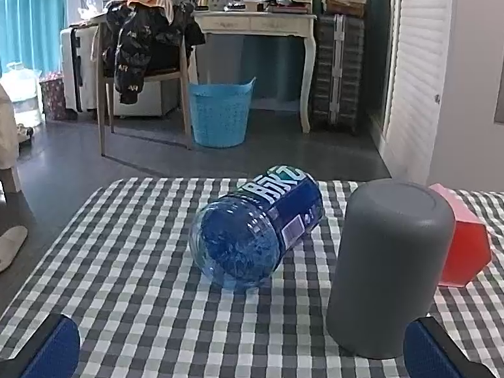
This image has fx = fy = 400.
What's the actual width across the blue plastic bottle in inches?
2.5 inches
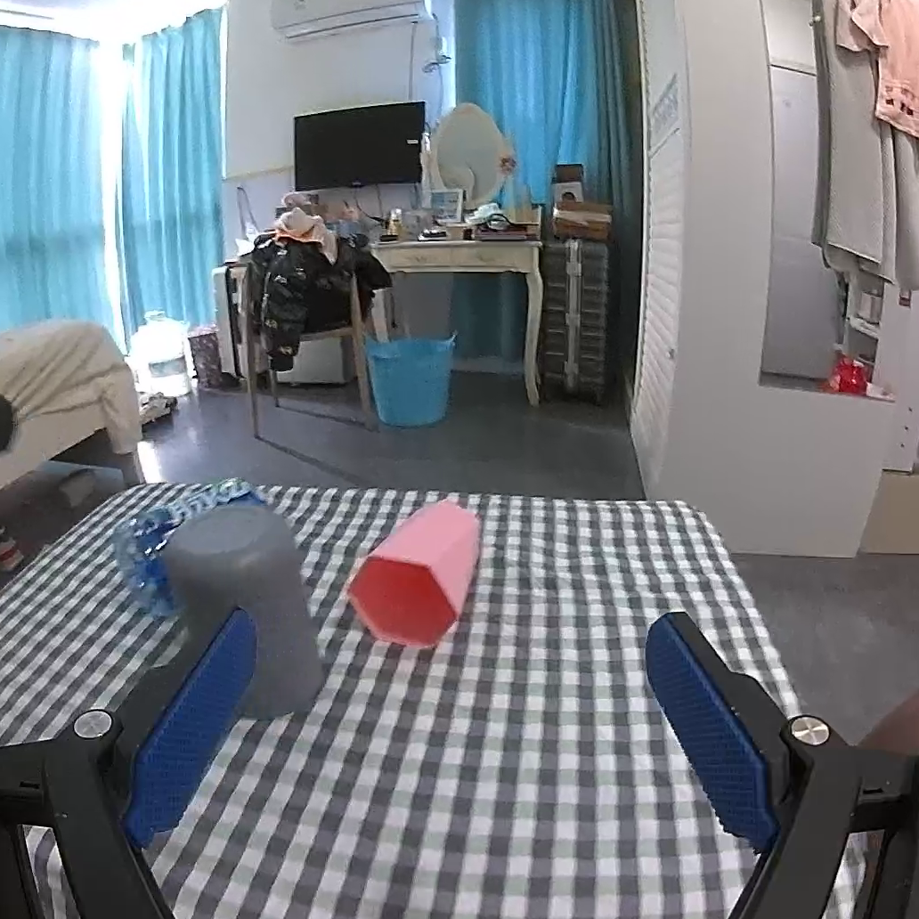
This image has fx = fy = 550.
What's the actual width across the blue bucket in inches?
11.9 inches
